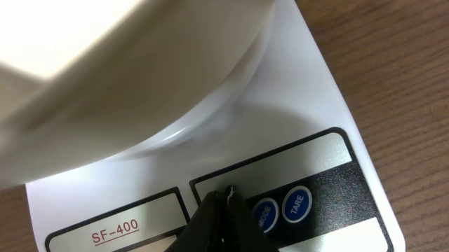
If you faced the camera, which of your ears, right or left, would be farther from the white scale at <116, 205>?
left
After a pan to centre the white scale at <116, 205> that stops halfway, on which side of centre does the white scale at <116, 205> remain, right or left?
left
